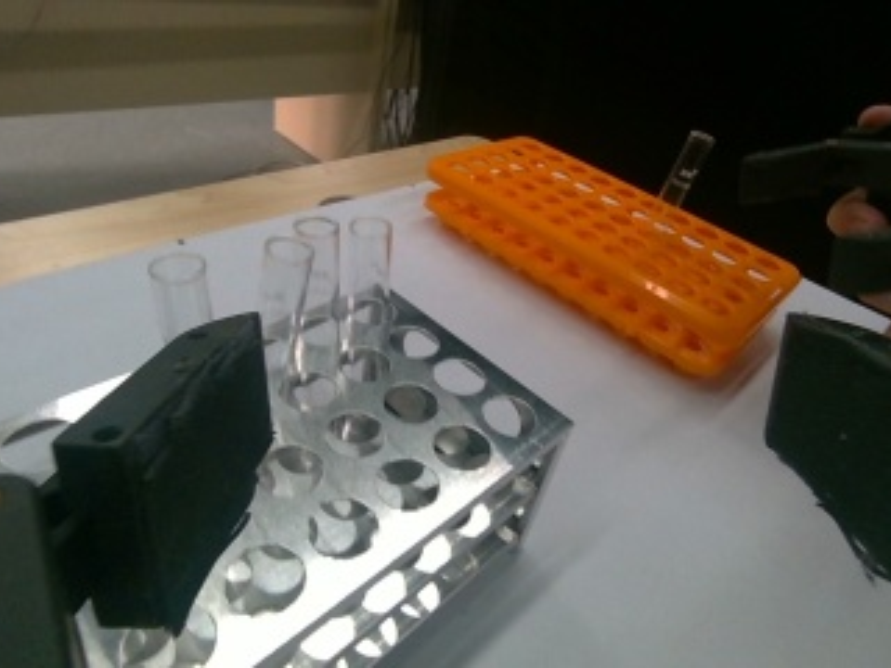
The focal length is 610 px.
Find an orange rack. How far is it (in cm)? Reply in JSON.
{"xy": [658, 274], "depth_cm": 36.2}
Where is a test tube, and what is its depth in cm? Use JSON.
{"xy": [179, 268], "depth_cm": 16.5}
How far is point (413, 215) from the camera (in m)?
0.466
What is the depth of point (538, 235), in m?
0.389
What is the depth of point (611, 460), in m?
0.299
